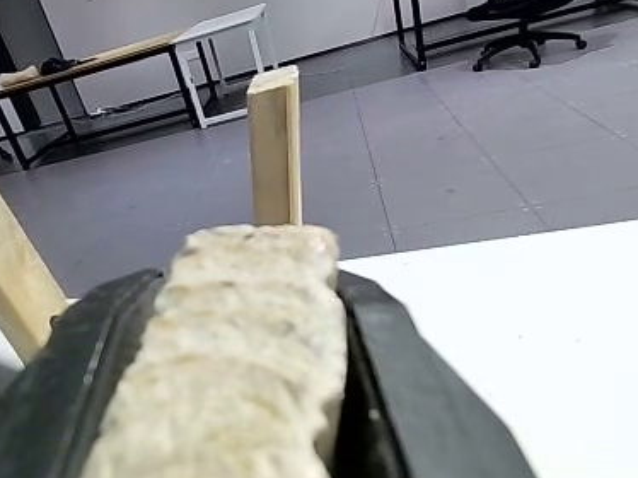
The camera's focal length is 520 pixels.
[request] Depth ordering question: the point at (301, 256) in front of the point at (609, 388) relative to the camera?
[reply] Yep
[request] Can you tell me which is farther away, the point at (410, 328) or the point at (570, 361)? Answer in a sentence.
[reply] That would be the point at (570, 361).
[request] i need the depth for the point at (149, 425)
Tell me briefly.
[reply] About 63 millimeters from the camera.
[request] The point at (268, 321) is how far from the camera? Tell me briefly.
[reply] 70 millimeters.
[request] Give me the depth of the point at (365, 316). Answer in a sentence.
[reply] It's roughly 73 millimeters from the lens.
